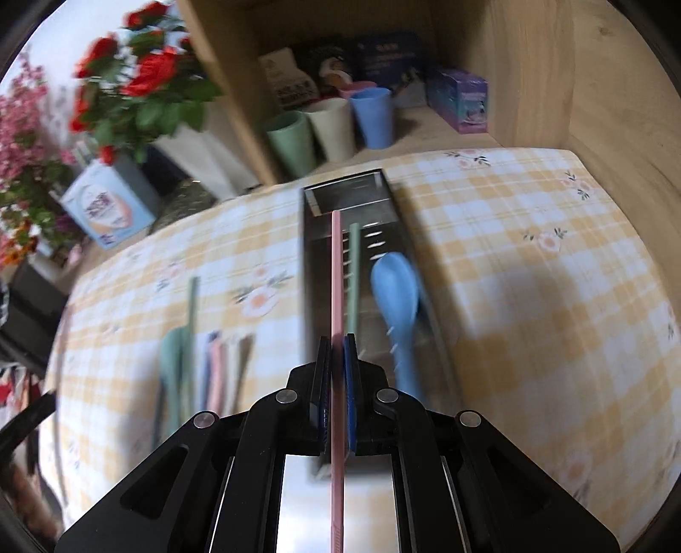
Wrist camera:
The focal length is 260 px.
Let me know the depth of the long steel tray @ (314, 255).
23.6 cm
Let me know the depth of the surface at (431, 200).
28.4 cm
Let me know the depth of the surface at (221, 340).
24.6 cm
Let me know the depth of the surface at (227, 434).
6.4 cm
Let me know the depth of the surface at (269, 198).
36.7 cm
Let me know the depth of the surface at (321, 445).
6.2 cm
